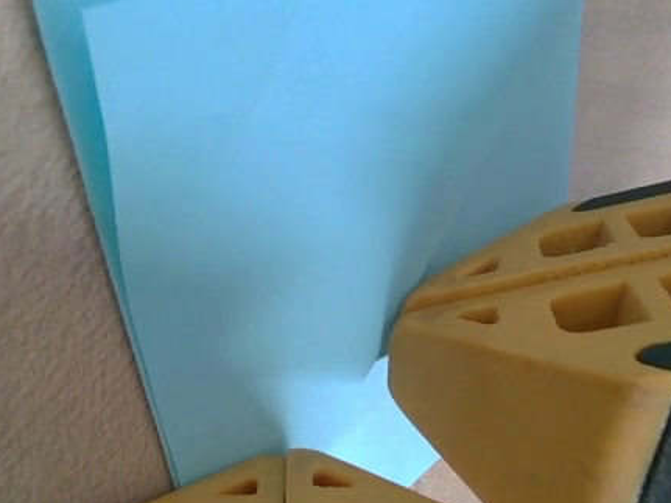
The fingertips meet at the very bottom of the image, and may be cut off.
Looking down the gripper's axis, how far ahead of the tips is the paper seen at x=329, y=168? Around 0.009 m forward.
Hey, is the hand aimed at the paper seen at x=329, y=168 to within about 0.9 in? nope
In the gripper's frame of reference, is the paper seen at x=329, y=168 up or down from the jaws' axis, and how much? Move 0.047 m up.
